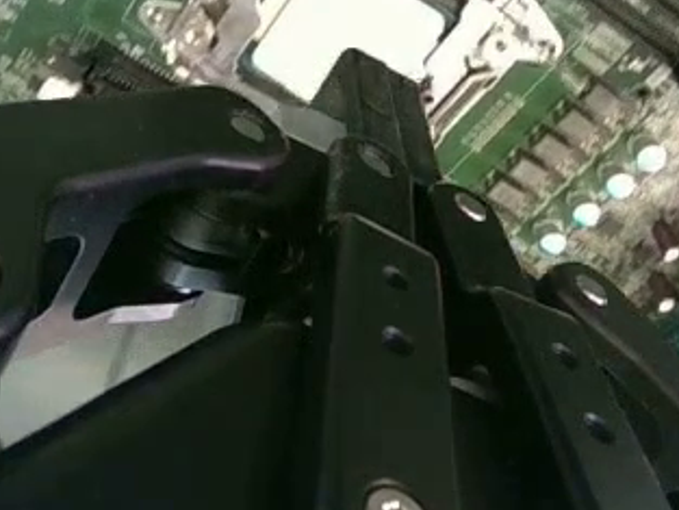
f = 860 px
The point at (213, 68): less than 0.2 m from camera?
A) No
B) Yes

A

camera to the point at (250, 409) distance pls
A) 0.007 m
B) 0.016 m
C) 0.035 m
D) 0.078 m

D

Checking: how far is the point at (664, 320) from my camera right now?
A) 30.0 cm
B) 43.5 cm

A

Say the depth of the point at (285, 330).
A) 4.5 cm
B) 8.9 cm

B

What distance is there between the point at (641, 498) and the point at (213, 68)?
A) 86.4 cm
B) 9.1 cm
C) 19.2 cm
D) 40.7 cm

C

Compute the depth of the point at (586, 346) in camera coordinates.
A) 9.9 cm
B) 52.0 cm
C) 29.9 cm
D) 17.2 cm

A

